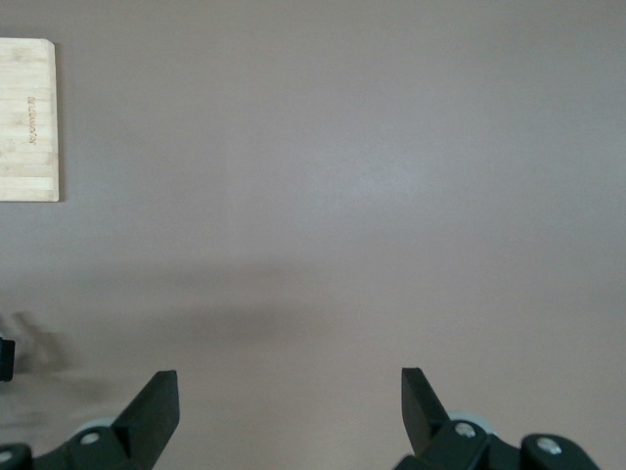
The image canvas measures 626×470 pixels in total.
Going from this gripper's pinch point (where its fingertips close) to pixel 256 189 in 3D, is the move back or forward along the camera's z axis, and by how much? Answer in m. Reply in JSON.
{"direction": "forward", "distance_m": 0.425}

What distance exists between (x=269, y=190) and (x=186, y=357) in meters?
0.30

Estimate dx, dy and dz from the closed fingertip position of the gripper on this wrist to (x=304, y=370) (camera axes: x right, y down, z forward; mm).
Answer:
(-7, 155, 443)

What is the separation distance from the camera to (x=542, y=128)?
0.59 meters

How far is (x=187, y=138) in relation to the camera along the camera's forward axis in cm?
58.3

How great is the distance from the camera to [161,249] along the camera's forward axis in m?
0.59

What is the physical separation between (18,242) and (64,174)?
130 millimetres

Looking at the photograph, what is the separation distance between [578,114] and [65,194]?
813 mm

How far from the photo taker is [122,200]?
1.928 feet

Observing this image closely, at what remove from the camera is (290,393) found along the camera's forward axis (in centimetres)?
60.9

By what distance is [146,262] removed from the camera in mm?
594

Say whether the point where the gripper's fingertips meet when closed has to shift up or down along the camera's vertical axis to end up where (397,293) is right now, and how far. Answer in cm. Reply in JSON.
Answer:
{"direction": "down", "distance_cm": 3.0}

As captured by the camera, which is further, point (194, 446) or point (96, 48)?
point (194, 446)

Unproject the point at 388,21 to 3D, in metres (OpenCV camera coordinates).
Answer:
(0.112, -0.330, 0.576)

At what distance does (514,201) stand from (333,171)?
29.0 cm

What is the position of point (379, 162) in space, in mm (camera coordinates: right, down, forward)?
(99, -116, 589)

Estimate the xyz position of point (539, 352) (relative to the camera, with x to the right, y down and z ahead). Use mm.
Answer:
(364, 187, 609)

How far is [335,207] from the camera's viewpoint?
59.2 cm

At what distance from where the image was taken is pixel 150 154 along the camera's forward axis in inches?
22.99

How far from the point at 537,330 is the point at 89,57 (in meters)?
0.82

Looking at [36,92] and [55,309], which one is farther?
[55,309]

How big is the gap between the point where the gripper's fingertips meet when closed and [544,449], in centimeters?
9.8

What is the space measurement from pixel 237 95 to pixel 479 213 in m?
0.42

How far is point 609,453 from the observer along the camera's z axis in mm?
620
